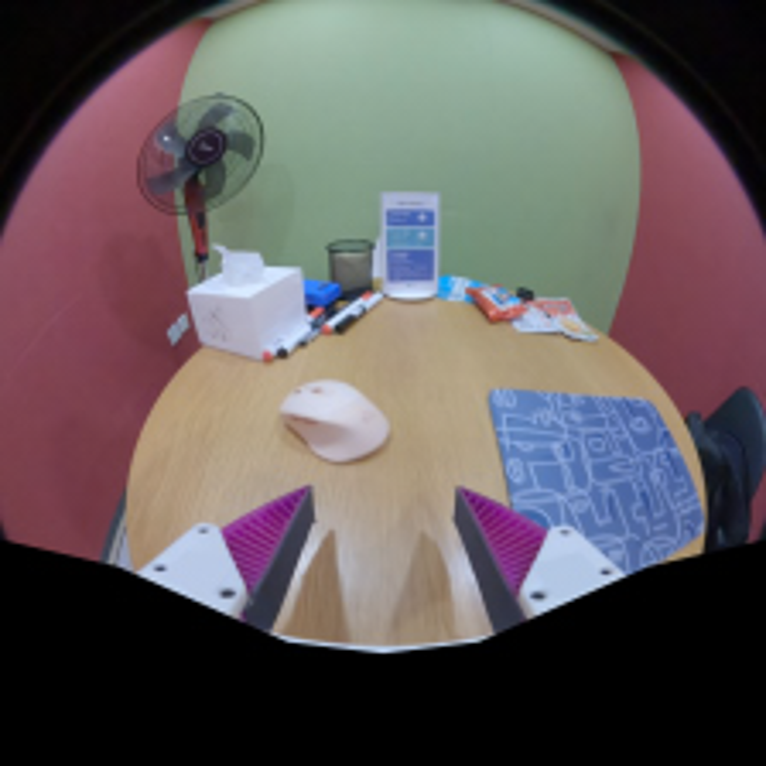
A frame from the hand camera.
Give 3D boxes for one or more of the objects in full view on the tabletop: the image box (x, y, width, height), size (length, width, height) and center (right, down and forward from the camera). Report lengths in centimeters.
pink computer mouse: [280, 380, 110, 82], [9.2, 5.6, 4.1], [-4.5, 3.5, 27.0] cm

